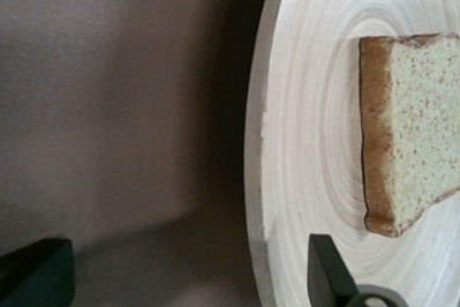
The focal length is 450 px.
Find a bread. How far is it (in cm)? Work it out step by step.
Location: (428, 130)
Endpoints: (423, 35), (430, 206)
Size in the image = √((430 - 423)² + (206 - 35)²) = 171 px
Real size ≈ 11.0 cm
Depth = focal length × real size / size in the image = 450 × 11.0 / 171 = 28.9 cm
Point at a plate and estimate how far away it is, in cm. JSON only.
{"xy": [306, 159], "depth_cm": 21.3}
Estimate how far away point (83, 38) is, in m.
0.148
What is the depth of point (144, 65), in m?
0.166
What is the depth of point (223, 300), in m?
0.205
